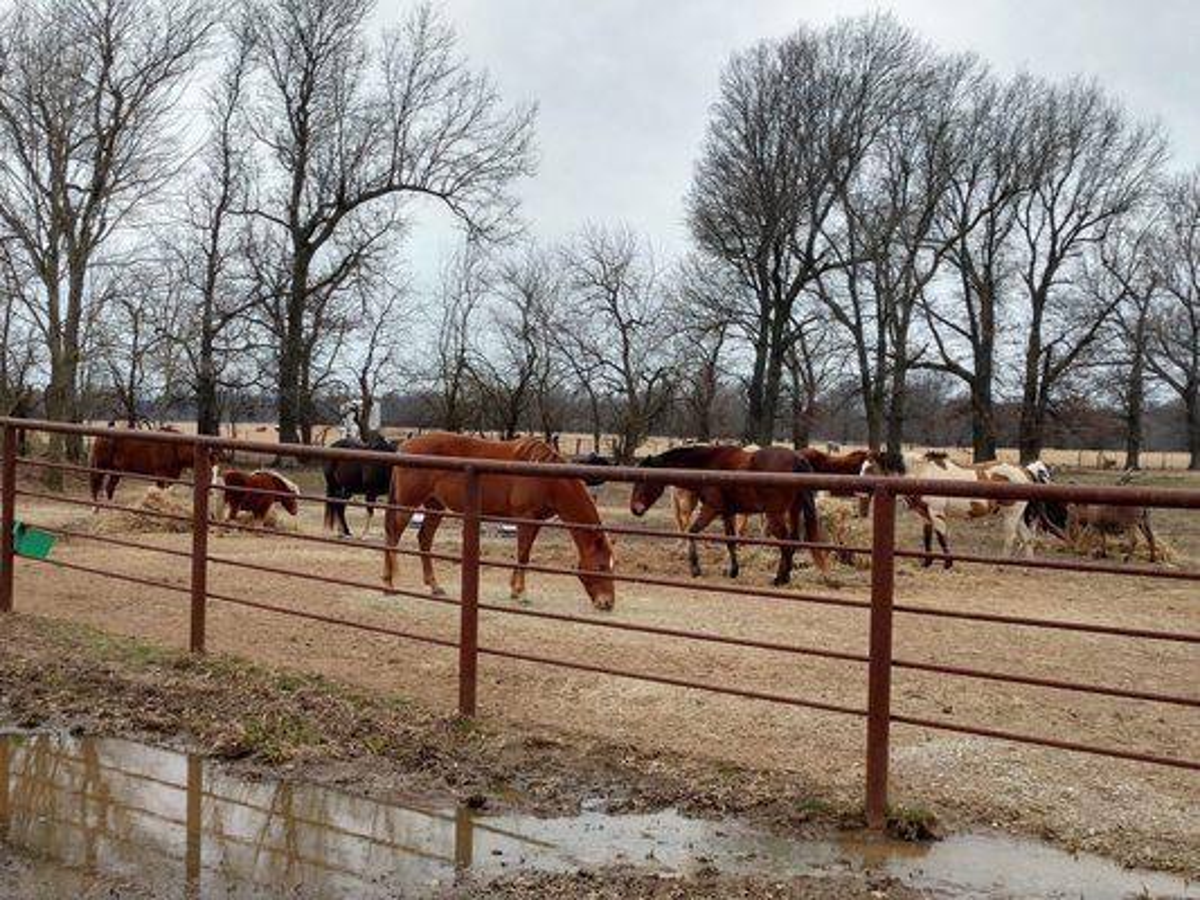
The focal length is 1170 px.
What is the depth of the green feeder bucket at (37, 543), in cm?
785.0
